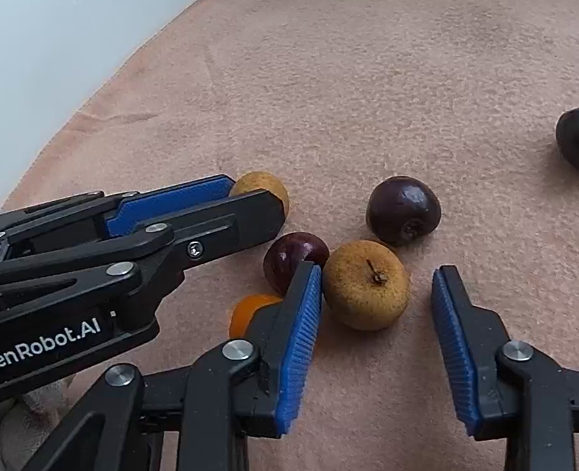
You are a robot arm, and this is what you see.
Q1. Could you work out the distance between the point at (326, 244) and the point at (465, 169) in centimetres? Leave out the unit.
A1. 6.0

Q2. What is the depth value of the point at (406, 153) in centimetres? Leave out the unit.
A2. 15.1

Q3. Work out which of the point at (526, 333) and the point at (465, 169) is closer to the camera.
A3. point at (526, 333)

